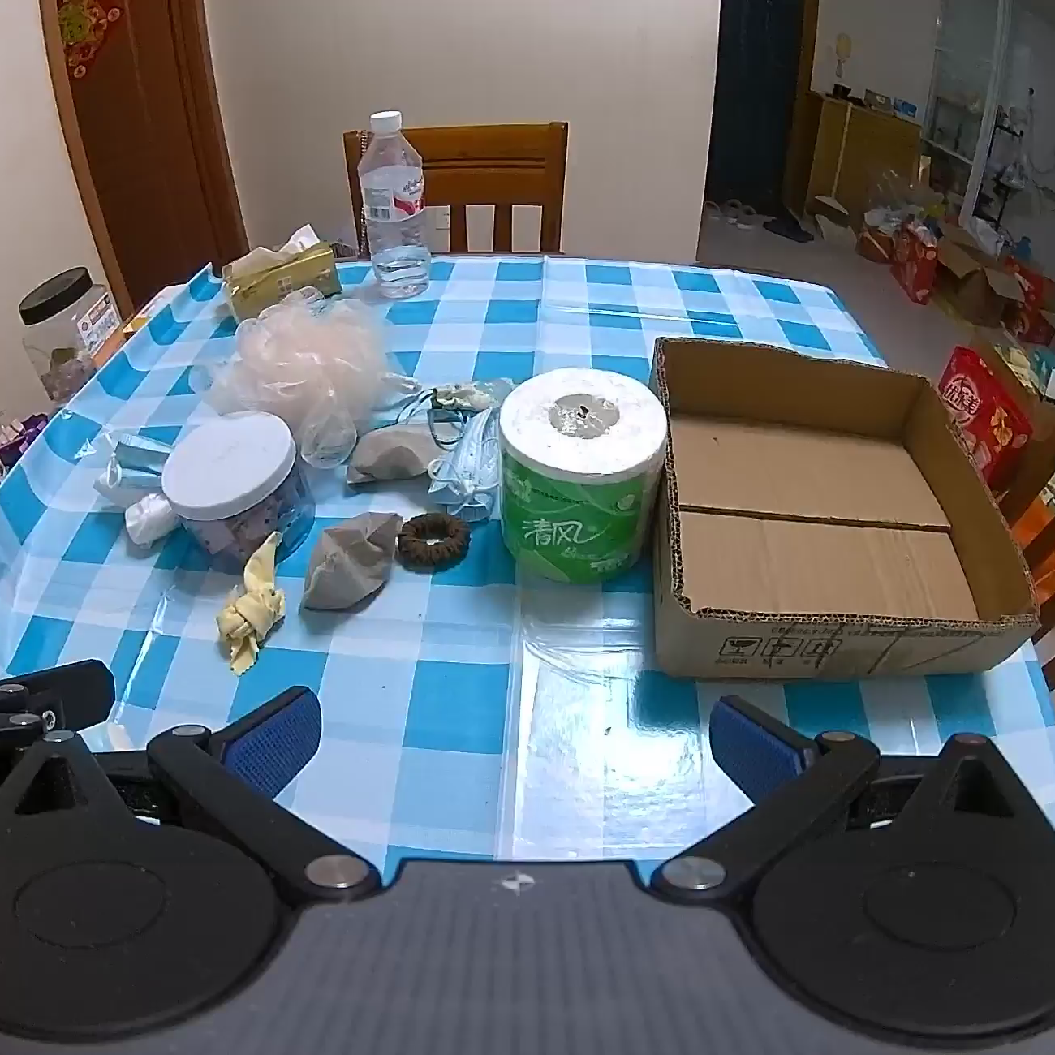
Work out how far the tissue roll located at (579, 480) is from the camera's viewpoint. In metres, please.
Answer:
roughly 0.318 metres
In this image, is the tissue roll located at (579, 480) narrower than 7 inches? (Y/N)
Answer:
Y
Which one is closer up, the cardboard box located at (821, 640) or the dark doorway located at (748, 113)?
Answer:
the cardboard box
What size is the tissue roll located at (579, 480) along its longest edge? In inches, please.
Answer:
roughly 5.4 inches
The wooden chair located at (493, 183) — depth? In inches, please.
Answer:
roughly 35.9 inches
